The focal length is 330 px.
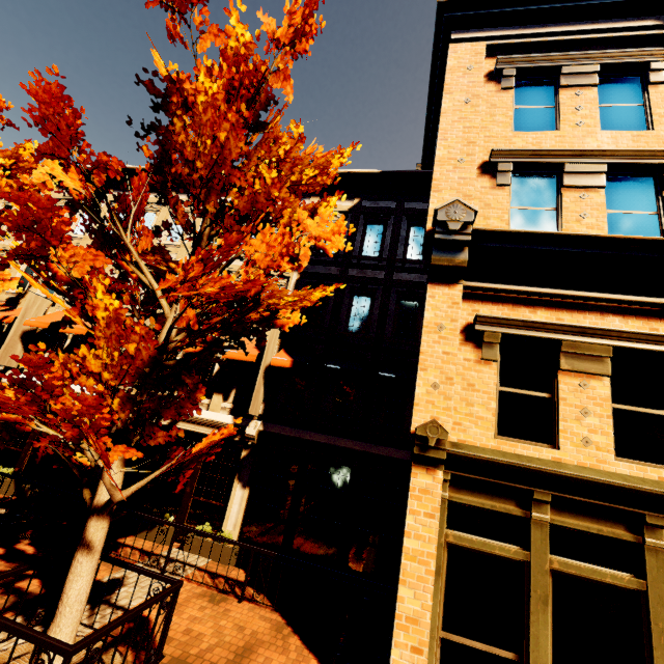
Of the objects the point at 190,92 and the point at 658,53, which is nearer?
the point at 190,92

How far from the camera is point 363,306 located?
11.5 meters

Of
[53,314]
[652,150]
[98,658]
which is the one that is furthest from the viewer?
[53,314]

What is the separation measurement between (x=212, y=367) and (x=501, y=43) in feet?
41.4

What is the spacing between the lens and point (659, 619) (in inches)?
179

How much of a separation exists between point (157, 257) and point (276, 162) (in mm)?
3511

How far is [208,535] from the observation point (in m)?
7.74

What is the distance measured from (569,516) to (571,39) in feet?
35.4

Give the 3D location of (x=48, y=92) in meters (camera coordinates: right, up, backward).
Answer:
(-3.22, 2.72, -3.77)

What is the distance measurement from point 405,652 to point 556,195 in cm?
876

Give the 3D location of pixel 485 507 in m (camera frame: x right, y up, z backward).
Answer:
(2.48, -2.85, -5.37)

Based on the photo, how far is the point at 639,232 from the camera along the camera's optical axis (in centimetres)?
659

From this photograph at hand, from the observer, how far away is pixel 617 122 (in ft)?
24.7

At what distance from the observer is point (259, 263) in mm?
4953

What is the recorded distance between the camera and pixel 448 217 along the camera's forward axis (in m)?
6.40

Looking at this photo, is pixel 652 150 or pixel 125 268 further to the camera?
pixel 652 150

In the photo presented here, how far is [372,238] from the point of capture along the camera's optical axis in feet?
40.6

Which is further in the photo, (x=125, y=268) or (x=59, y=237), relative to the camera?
(x=125, y=268)

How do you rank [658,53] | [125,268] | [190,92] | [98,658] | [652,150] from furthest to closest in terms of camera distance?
[658,53], [652,150], [125,268], [190,92], [98,658]

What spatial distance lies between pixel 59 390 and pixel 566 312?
8.16 meters

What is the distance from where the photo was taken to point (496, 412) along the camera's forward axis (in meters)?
6.00

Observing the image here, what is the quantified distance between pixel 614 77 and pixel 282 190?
8722mm

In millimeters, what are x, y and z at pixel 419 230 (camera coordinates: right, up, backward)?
(3208, 3701, -12148)
